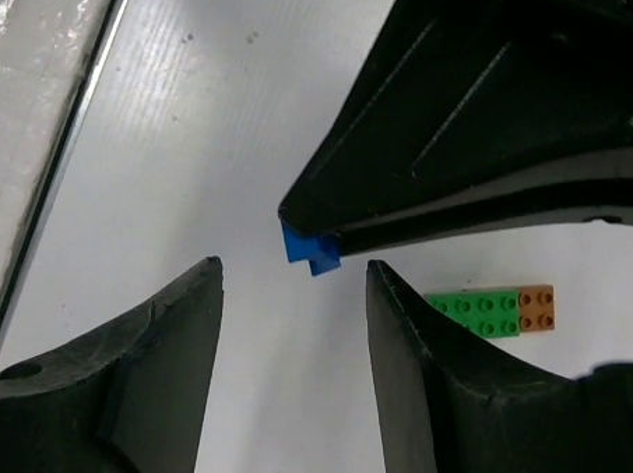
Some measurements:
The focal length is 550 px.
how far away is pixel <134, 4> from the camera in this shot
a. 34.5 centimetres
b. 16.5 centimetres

a. 34.5 centimetres

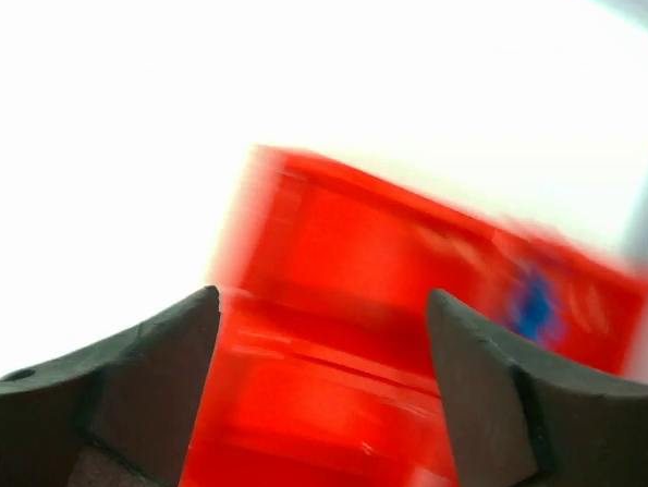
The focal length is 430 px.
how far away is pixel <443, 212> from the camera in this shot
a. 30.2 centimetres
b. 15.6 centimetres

a. 30.2 centimetres

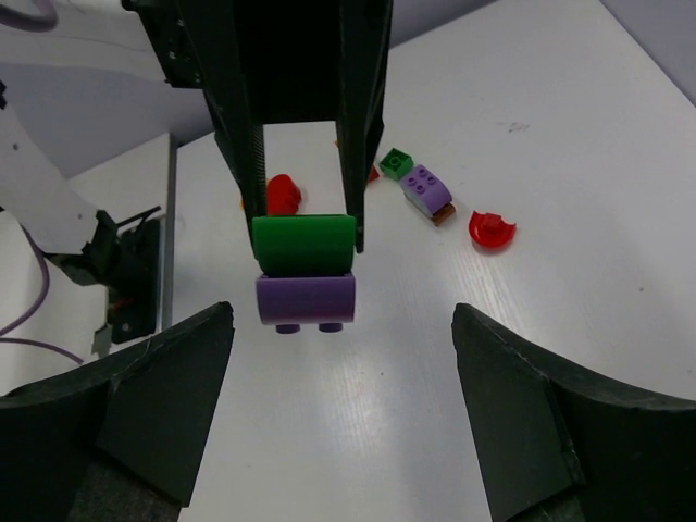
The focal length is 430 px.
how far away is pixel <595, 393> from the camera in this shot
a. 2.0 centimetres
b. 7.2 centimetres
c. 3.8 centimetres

b. 7.2 centimetres

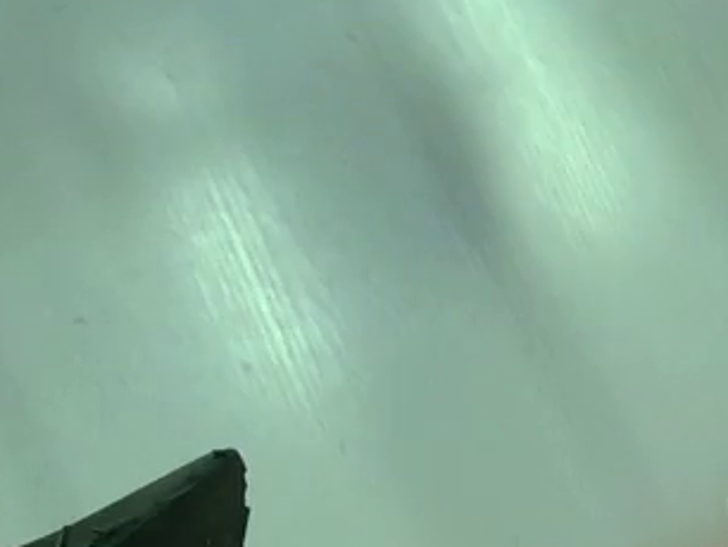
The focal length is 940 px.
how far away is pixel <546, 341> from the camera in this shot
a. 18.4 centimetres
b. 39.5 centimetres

b. 39.5 centimetres

